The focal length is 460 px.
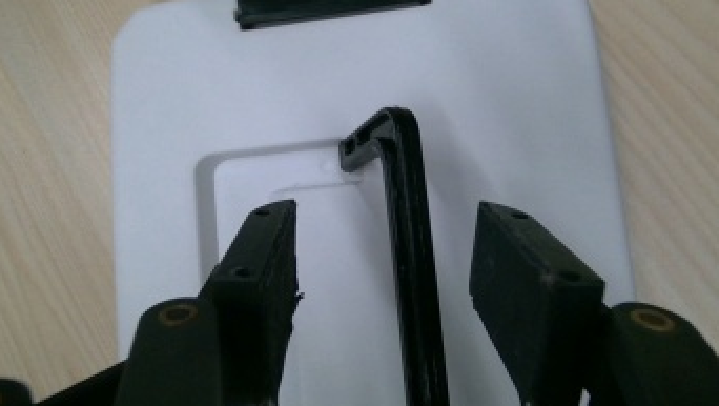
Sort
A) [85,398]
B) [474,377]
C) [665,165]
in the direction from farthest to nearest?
[665,165]
[474,377]
[85,398]

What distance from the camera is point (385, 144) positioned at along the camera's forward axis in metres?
0.12

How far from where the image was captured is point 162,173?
160mm

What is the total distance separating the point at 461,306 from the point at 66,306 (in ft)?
0.53

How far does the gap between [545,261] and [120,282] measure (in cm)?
14.3

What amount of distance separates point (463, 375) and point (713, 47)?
0.16m

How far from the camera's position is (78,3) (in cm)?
19.8

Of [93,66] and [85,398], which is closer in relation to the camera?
[85,398]

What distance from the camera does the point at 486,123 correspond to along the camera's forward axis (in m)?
0.15

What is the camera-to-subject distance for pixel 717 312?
170 mm

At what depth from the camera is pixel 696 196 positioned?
174mm

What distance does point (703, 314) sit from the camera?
170 mm

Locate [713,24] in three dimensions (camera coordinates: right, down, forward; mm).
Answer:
(136, -69, 180)

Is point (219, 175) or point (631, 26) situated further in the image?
point (631, 26)

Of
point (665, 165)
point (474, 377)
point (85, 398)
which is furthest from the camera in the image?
point (665, 165)

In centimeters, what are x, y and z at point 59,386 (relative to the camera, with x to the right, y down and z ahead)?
(-12.5, 7.6, 18.4)

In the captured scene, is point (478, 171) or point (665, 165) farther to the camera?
point (665, 165)

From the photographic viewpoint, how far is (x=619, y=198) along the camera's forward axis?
5.96 inches

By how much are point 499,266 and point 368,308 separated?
72 millimetres

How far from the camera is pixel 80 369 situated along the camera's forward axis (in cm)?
18.4

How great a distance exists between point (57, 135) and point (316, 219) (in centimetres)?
12.8

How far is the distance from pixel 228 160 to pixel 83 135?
8.1cm

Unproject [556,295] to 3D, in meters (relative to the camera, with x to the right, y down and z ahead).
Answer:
(0.030, 0.014, 0.071)
